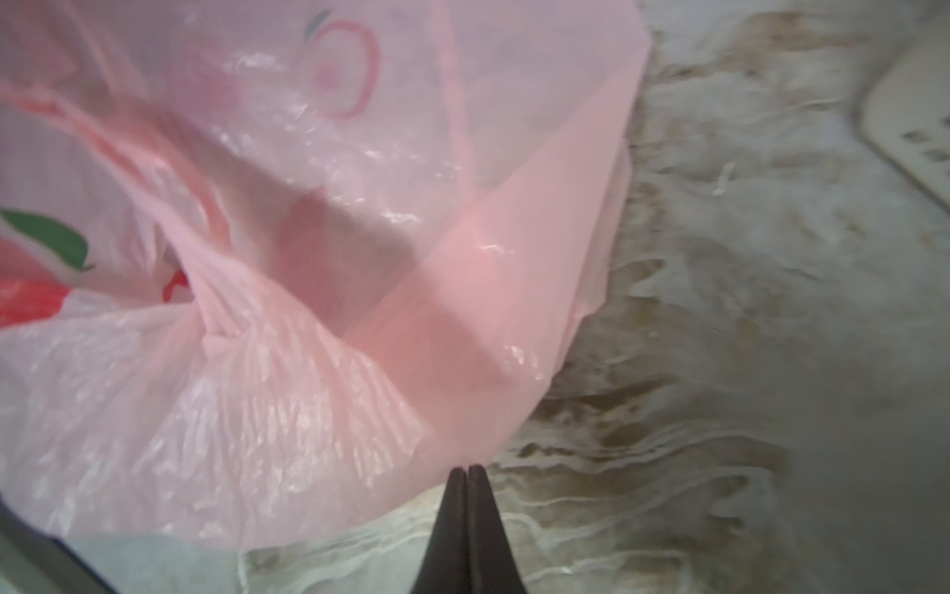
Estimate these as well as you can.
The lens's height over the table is 15.6 centimeters.
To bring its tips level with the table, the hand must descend 5.7 centimeters.
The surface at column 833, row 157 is 0.0 centimeters above the table.
